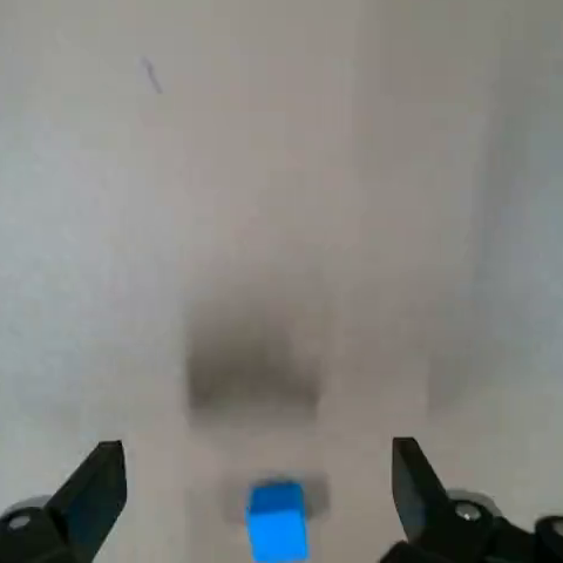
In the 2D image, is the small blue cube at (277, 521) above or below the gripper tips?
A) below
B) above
A
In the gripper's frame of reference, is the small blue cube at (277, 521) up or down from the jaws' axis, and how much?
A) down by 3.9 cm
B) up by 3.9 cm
A
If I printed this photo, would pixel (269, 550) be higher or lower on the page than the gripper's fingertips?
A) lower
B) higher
A
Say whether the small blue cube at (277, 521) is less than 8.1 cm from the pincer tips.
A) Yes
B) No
A
